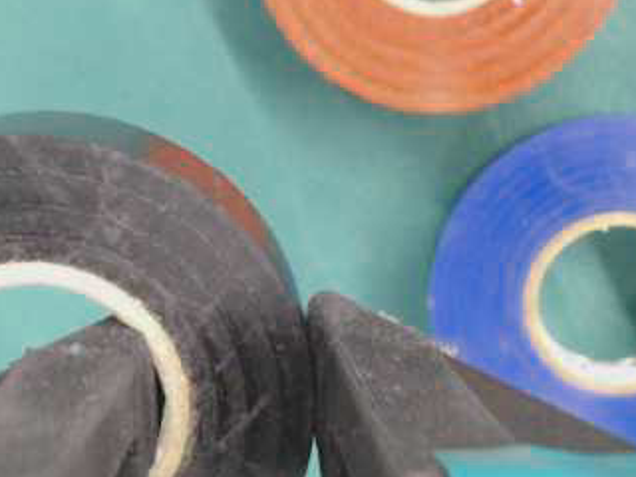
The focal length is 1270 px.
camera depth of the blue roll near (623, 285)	10.8 in.
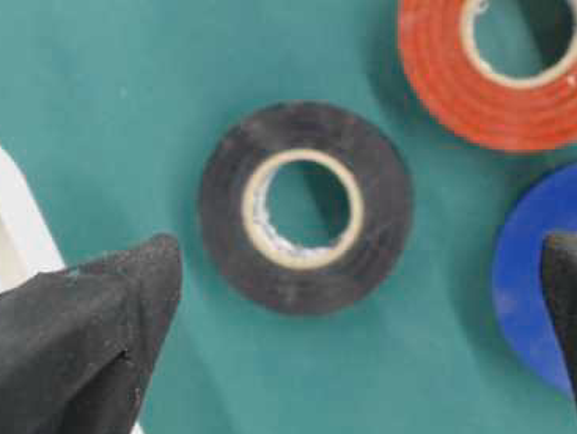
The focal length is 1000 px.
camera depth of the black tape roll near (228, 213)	12.6 in.
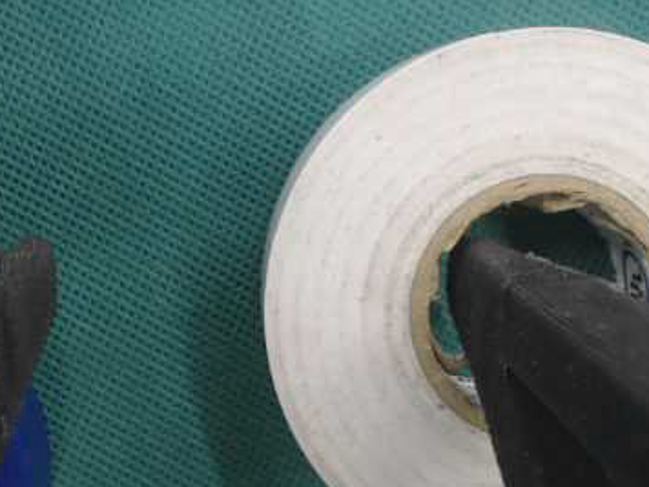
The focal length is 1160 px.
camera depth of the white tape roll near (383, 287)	6.2 in.
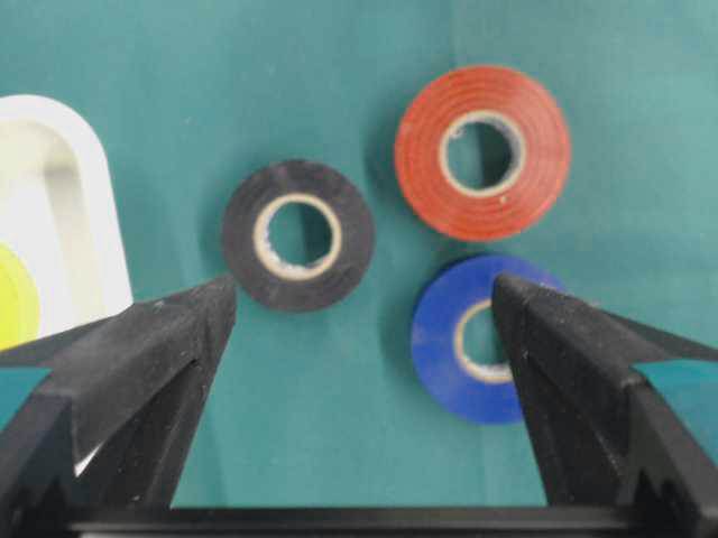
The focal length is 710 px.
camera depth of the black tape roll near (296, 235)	13.0 in.
